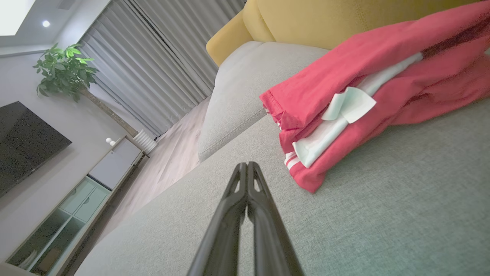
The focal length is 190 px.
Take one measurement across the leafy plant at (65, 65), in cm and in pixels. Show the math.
Real size ~ 69.5 cm
Edges: (61, 93), (69, 46)
Size in pixels = sqrt((69 - 61)**2 + (93 - 46)**2) = 48 px
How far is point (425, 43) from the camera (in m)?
0.139
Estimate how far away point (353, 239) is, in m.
0.136
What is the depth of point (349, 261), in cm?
12.9
